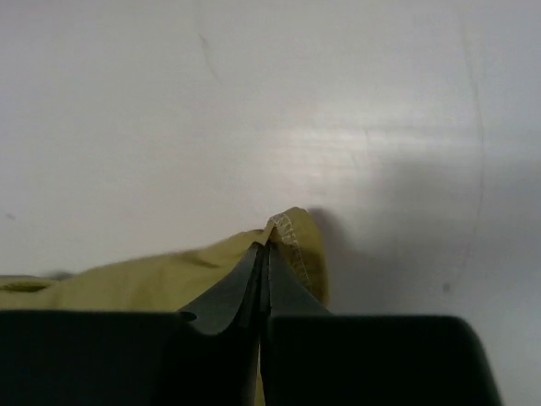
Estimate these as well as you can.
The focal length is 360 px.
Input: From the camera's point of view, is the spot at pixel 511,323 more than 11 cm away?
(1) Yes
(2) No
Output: 1
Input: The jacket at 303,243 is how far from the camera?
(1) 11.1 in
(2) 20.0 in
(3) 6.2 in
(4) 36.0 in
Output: 3
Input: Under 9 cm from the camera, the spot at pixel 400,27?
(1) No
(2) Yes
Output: 1
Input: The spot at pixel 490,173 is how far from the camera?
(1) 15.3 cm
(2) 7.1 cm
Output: 1
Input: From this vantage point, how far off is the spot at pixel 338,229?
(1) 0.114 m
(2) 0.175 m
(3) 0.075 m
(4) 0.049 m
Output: 2
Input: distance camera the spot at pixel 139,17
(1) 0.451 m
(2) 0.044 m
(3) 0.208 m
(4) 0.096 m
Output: 3
